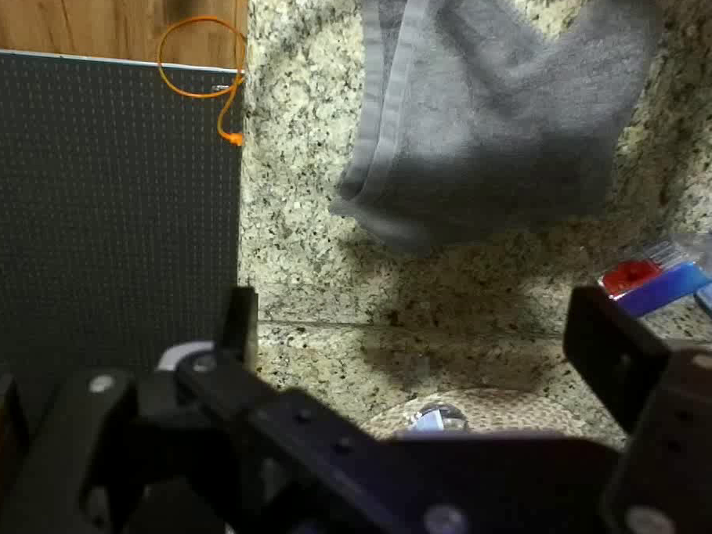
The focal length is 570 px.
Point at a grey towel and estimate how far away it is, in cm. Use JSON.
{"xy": [493, 120], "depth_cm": 62.4}
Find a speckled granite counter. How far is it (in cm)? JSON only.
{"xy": [305, 243], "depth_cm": 71.4}
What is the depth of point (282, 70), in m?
0.588
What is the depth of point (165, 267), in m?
1.727
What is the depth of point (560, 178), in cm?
63.0
